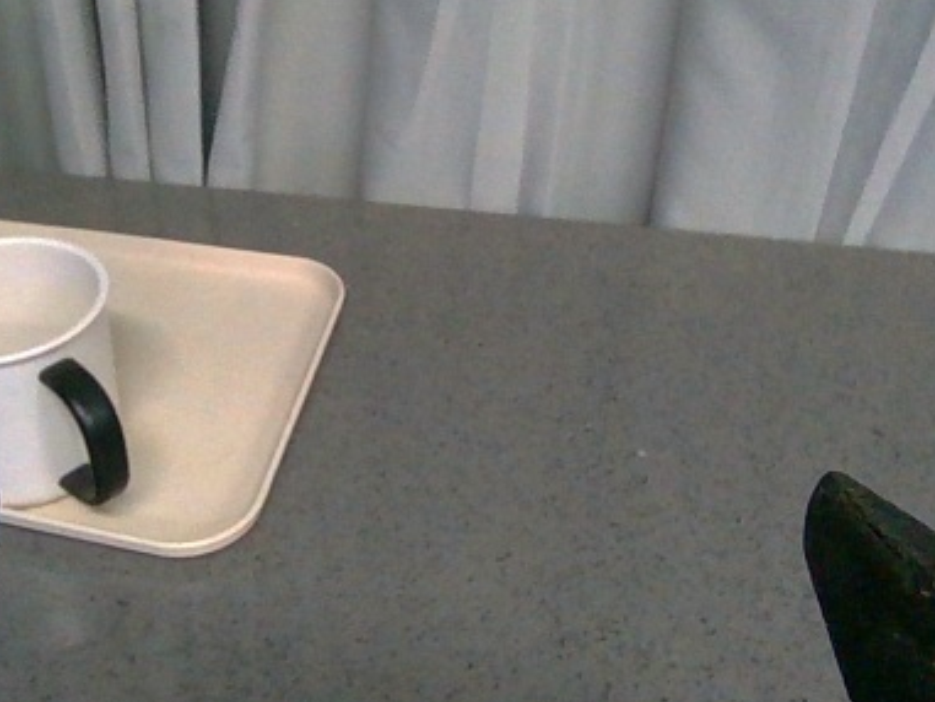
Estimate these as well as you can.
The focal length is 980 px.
Would the test x < width / 2 evaluate to true for the mug? Format: JSON

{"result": "yes"}

Suppose you stand behind the camera facing the same way. Which shoulder, right or left, is the mug farther from? Format: JSON

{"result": "right"}

